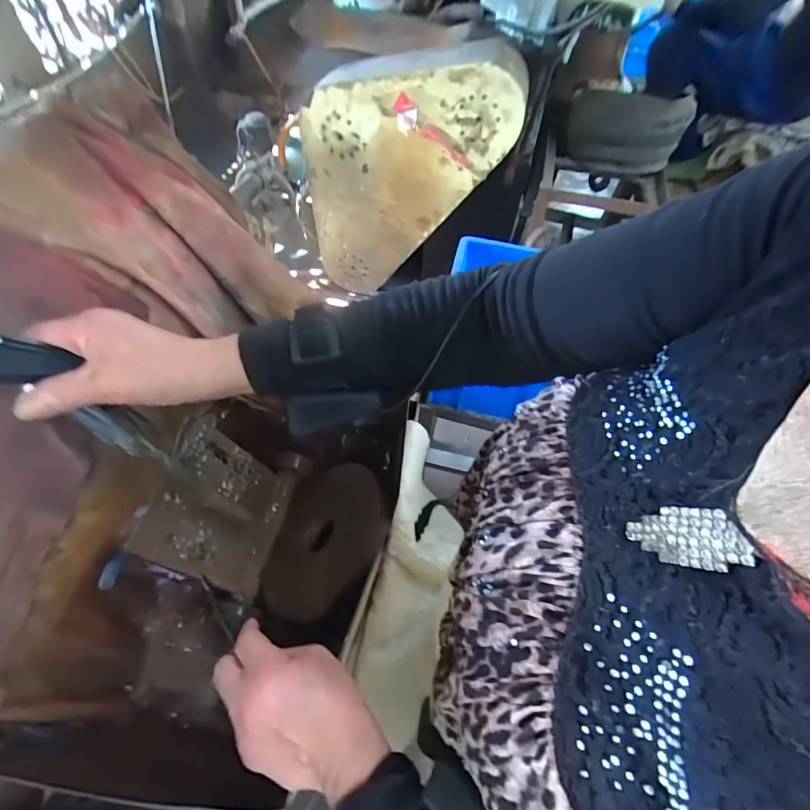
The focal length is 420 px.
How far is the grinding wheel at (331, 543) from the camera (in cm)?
53.3
